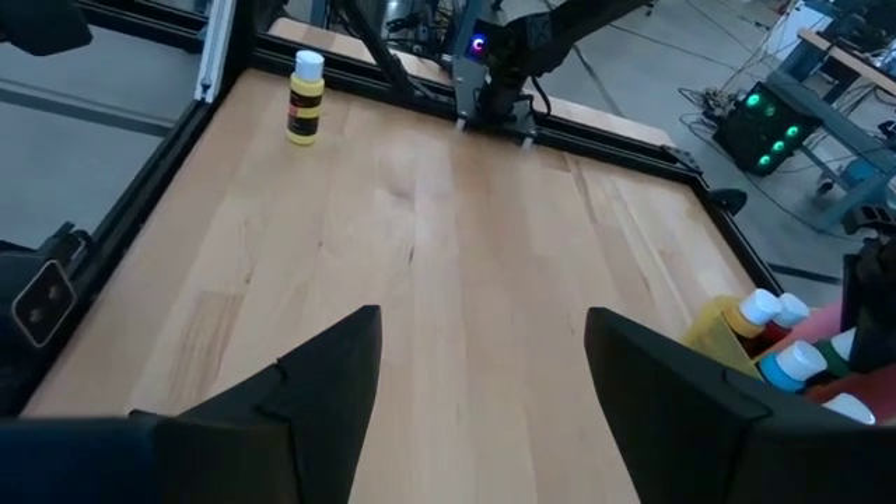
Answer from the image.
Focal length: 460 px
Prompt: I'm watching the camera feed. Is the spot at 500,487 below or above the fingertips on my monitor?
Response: below

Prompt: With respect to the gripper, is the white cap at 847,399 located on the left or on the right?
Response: right

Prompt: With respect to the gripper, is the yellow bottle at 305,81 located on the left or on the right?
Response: left

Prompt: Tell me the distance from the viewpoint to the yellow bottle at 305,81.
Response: 18.6 inches

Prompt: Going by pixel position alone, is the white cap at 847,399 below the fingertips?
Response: yes

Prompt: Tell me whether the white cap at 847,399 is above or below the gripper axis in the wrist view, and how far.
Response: down 6.9 inches

